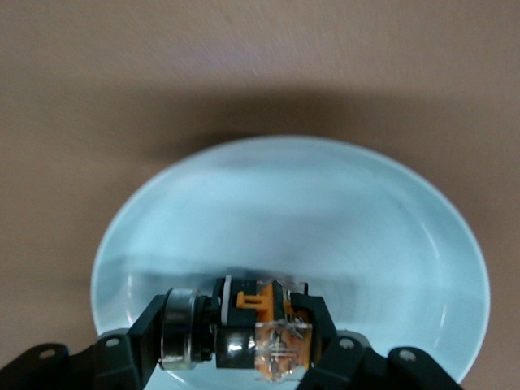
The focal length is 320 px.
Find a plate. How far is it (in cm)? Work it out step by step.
Position in the image: (329, 214)
Edge pixels: (111, 222), (486, 272)
Apparent size = √((486 - 111)² + (272 - 222)²) = 378 px
Actual size ≈ 15.9 cm
Depth = focal length × actual size / apparent size = 320 × 15.9 / 378 = 13.5 cm
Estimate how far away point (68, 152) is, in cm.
14.0
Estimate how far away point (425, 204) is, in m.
0.13
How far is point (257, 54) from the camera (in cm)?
12.2
